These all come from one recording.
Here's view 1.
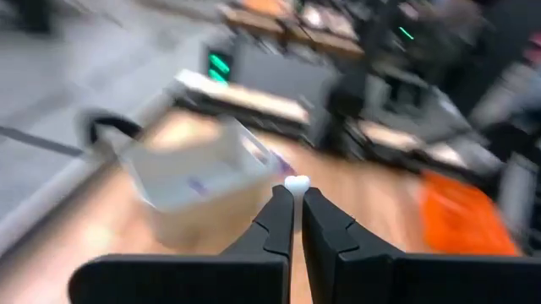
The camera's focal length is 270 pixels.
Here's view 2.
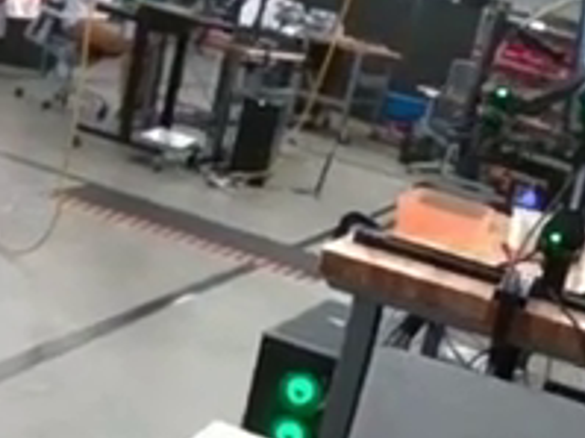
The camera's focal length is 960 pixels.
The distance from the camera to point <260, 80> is 609 cm.
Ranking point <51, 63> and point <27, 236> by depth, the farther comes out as point <51, 63>.
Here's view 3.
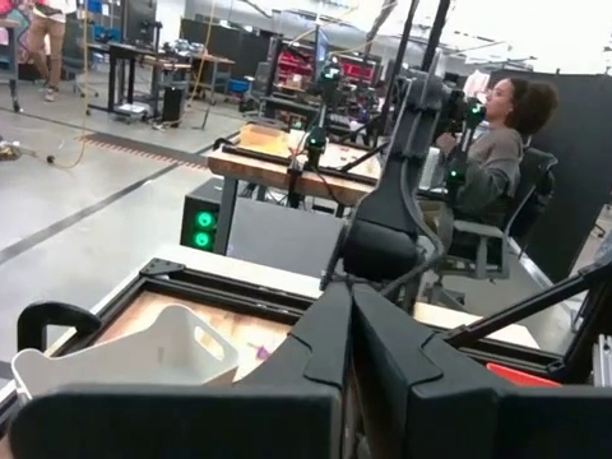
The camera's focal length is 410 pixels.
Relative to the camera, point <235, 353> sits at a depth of 47 cm.
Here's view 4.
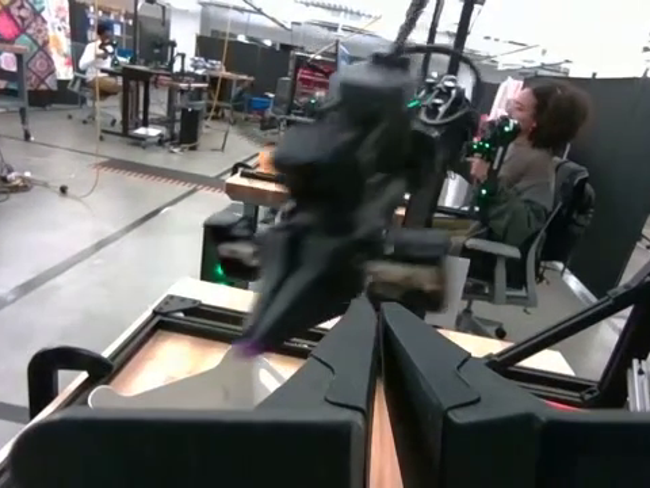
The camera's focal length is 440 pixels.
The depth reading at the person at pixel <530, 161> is 182 cm.
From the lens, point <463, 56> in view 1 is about 181 cm away.
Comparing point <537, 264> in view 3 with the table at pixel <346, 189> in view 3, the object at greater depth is point <537, 264> in view 3.
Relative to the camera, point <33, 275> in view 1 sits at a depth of 30 cm.
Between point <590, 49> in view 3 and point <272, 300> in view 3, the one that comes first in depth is point <272, 300> in view 3.
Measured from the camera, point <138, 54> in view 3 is 508 cm away.
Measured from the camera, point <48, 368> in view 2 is 308 cm away.
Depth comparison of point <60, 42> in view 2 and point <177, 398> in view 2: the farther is point <60, 42> in view 2.
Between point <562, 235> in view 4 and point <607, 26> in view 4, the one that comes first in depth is point <562, 235> in view 4.
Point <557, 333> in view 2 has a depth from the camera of 166 cm.
